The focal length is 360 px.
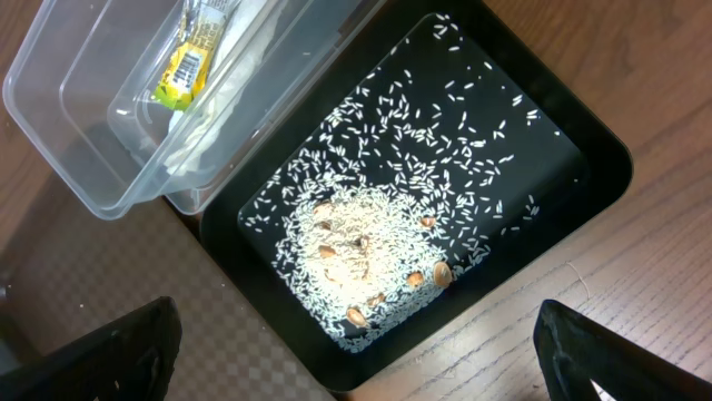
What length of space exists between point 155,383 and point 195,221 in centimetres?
27.7

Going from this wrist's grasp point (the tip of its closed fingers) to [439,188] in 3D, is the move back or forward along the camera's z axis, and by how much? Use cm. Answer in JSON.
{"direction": "forward", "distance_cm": 18.1}

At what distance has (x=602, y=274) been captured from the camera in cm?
25.4

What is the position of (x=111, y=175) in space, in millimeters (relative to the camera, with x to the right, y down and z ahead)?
(-181, -18, 270)

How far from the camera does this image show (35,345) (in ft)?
1.41

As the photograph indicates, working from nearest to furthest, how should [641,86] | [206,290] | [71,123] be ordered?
1. [641,86]
2. [71,123]
3. [206,290]

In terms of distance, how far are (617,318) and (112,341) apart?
0.30m

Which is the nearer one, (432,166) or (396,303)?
(432,166)

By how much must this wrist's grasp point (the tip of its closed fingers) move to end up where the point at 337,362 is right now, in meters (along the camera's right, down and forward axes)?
(-0.013, 0.108, 0.220)

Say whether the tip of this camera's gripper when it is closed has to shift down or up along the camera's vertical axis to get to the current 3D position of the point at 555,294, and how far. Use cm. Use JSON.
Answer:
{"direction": "down", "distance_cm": 3.6}

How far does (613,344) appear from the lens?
0.07m

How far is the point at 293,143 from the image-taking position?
305 mm

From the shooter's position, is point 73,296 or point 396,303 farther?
point 73,296

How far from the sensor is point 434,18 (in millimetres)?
262

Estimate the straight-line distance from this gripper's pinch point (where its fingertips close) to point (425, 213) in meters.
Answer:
0.20

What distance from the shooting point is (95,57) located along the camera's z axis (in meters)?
0.28

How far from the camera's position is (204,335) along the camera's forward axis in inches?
14.03

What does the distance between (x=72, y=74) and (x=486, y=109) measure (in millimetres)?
314

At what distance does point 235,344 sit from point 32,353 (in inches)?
11.33

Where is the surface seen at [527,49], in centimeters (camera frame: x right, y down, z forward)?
(11.5, -9.8, 23.6)

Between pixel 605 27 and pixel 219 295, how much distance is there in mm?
374

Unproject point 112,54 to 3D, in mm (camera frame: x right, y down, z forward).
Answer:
(-188, -114, 281)

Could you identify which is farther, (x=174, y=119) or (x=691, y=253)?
(x=174, y=119)

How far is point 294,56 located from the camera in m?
0.27

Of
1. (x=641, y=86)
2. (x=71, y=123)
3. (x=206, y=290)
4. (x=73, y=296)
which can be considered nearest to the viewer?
(x=641, y=86)

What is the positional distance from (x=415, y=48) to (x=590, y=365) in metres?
0.24

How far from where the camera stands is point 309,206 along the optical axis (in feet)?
1.01
